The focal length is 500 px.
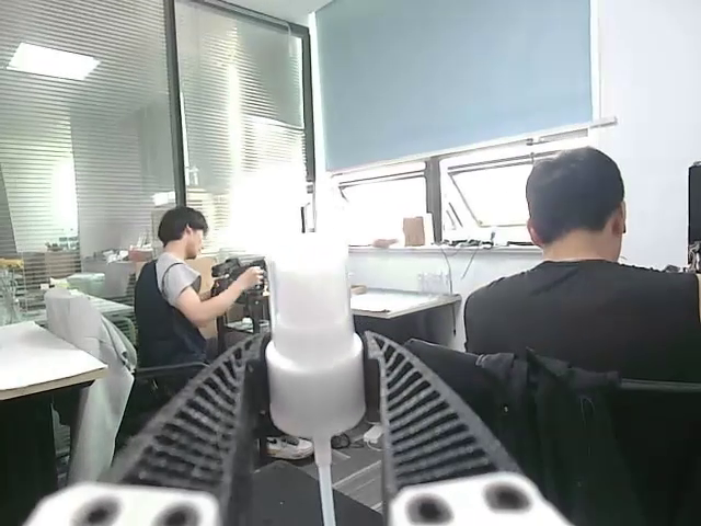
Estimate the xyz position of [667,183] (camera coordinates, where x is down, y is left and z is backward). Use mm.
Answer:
(-304, -1325, -2039)

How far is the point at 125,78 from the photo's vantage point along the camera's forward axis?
289.1cm

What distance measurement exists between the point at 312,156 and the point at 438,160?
1.073 m

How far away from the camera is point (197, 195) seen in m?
3.152

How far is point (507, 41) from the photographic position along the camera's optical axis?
2.517 metres

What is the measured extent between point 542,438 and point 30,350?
1.776 m

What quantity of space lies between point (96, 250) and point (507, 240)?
224.8cm

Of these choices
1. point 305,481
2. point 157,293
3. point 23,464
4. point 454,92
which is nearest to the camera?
point 305,481

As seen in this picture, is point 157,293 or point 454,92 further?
point 454,92

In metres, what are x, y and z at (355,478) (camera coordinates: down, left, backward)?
(0.887, -0.048, -2.008)

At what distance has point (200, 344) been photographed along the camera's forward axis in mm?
2082

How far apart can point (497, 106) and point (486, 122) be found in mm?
93

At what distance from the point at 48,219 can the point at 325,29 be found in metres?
2.172

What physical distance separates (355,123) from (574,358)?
276.8 cm

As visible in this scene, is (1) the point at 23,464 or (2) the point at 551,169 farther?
(1) the point at 23,464

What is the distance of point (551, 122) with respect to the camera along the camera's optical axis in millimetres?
2383

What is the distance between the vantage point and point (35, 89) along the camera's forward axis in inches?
102.87

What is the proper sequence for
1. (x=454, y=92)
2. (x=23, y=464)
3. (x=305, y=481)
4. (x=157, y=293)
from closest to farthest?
(x=305, y=481)
(x=23, y=464)
(x=157, y=293)
(x=454, y=92)

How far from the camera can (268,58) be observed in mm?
3470

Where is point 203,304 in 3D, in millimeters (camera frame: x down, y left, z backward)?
(190, 576, -2043)

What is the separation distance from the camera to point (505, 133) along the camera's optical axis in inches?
100.72

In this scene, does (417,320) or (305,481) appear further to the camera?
(417,320)

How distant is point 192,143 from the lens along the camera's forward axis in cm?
313.9
